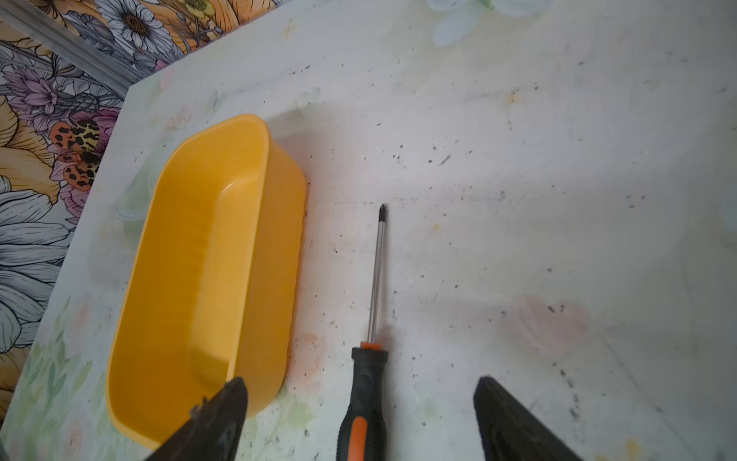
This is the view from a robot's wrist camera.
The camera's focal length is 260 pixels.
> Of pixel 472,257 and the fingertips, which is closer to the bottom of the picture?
the fingertips
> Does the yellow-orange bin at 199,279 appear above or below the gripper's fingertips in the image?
above
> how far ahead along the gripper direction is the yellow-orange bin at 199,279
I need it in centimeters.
~17.4 cm
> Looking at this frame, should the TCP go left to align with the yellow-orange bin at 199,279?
yep
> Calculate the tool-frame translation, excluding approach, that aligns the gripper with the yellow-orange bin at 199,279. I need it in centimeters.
left: 18.5 cm, down: 8.1 cm
